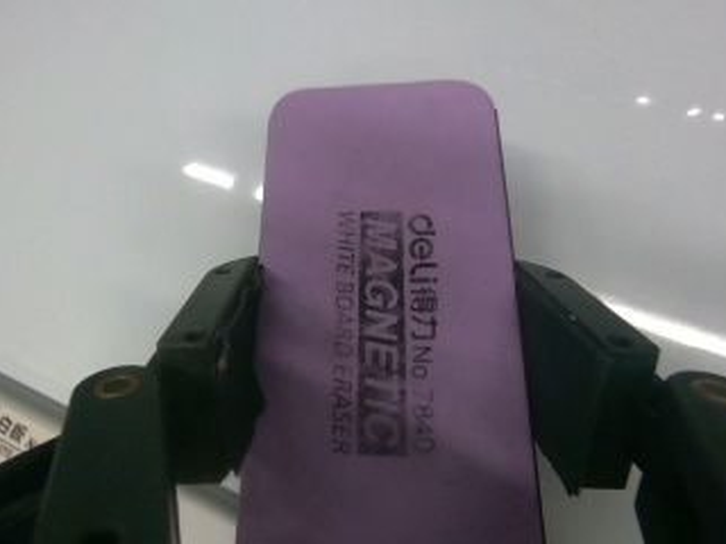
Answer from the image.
the on-screen vertical direction for getting the purple magnetic board eraser to the whiteboard at pixel (41, 232) is up
Since the whiteboard at pixel (41, 232) won't move, the label must go to the left in the image to meet it.
the depth move for the purple magnetic board eraser to reach the whiteboard at pixel (41, 232), relative to the camera, is farther
depth from camera, the label vs the whiteboard at pixel (41, 232): closer
In this picture, the purple magnetic board eraser is positioned, with respect to the whiteboard at pixel (41, 232), to the right.
the on-screen vertical direction for getting the purple magnetic board eraser to the label is up
